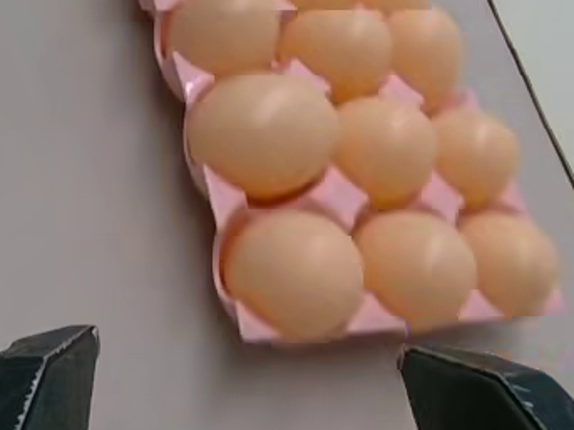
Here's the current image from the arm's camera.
* **the egg at x=293, y=266_width:** 4.2 centimetres.
